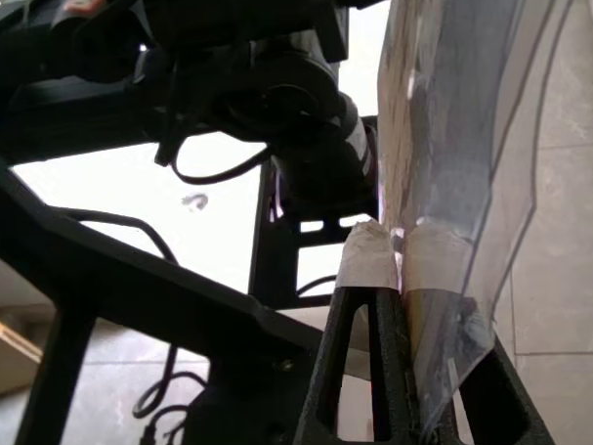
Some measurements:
camera proximity the spot at (133, 298) vs the spot at (215, 59):
spot at (133, 298)
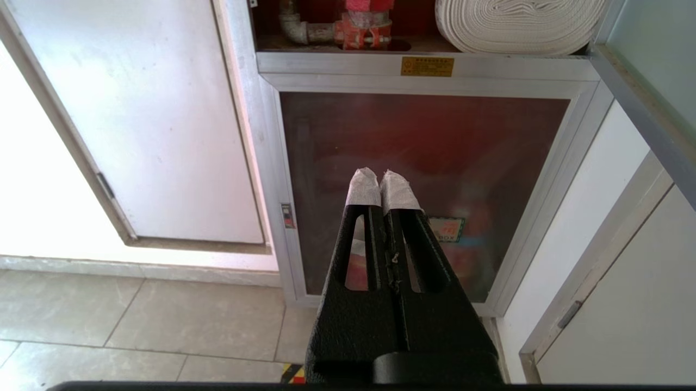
camera proximity the spot at (275, 334) vs the spot at (665, 308):
spot at (665, 308)
